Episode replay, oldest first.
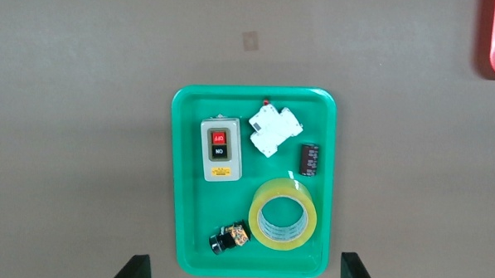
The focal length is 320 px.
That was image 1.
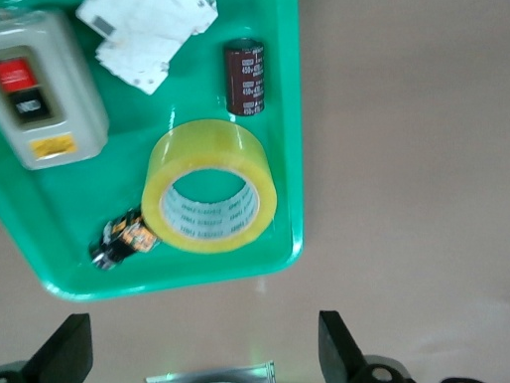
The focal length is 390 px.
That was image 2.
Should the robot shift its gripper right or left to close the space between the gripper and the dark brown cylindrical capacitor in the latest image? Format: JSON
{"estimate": "right"}

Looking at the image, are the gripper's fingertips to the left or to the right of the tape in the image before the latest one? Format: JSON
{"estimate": "left"}

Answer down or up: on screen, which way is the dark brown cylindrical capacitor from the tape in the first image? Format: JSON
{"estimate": "up"}

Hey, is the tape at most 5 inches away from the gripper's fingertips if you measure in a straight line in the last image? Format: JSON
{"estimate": false}

